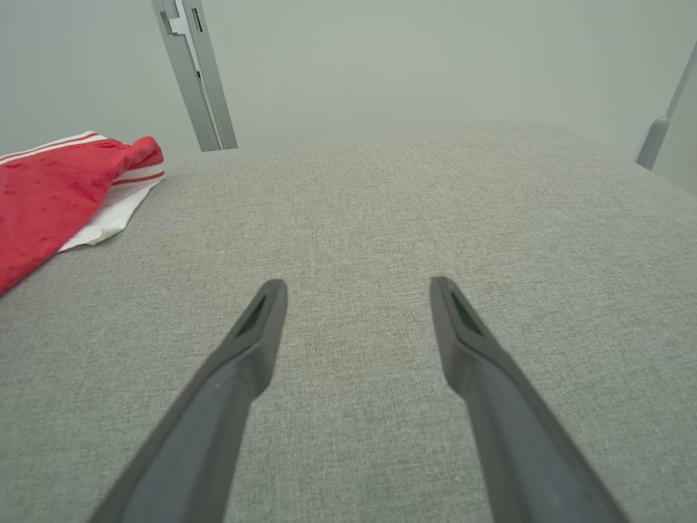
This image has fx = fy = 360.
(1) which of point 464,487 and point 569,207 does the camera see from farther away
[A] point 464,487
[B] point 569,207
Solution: B
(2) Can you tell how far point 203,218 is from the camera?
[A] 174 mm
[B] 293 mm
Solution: B
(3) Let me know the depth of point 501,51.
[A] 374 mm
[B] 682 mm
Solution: B
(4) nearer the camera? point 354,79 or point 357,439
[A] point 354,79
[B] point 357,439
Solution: B
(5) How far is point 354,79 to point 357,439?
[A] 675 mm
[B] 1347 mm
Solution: A
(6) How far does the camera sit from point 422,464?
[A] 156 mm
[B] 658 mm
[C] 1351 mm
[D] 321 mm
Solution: A
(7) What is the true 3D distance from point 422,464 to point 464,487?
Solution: 19 mm
